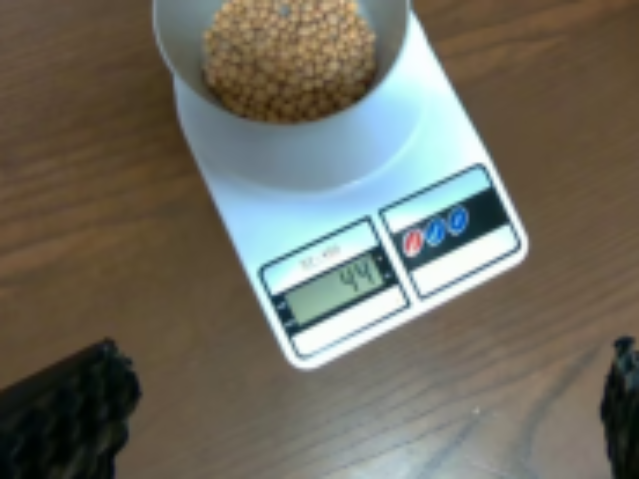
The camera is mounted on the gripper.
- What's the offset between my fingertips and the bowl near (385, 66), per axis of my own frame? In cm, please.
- Right 0.7 cm, up 2.1 cm, forward 19.0 cm.
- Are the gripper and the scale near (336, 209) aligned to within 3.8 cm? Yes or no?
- No.
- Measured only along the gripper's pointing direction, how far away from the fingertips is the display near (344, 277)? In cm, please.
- Approximately 16.1 cm.
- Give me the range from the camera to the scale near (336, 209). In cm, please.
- Approximately 28.1 cm.
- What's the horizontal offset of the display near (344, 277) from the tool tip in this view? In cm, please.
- Left 1.5 cm.
